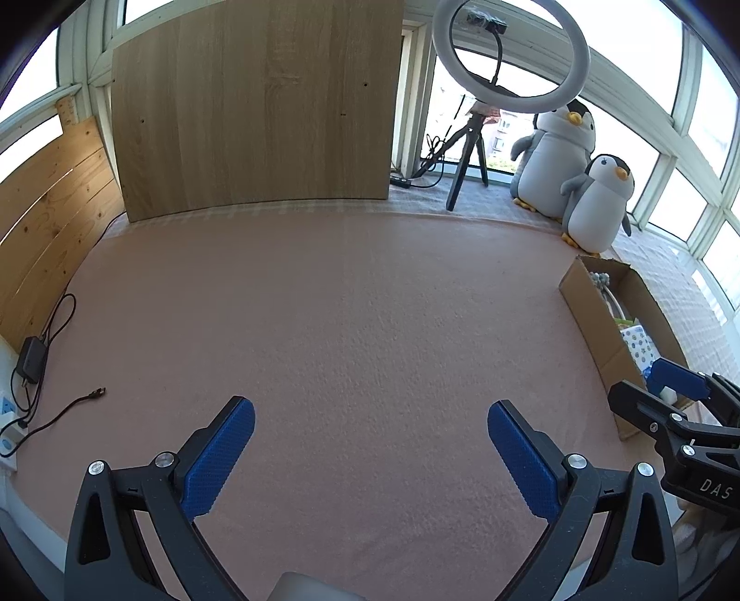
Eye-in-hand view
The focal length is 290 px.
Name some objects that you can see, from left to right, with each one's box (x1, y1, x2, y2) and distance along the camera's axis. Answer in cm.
black tripod: [411, 113, 488, 212]; 41.8 cm
penguin plush toy: [510, 99, 595, 220]; 40.5 cm

